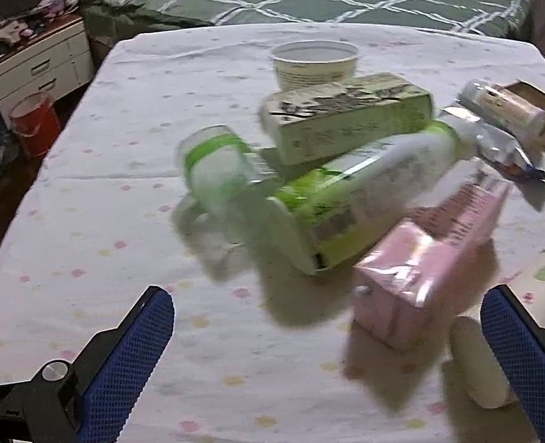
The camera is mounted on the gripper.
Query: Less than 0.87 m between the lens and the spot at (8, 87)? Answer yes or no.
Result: no
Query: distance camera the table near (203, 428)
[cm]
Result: It's about 17.4 cm away.
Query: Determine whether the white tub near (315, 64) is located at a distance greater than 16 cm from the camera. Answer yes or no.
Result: yes
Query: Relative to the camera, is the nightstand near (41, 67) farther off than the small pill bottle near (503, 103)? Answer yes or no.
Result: yes
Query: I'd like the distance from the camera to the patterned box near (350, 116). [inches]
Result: 9.9 in or so.
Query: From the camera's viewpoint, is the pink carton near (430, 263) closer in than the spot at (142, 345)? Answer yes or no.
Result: no
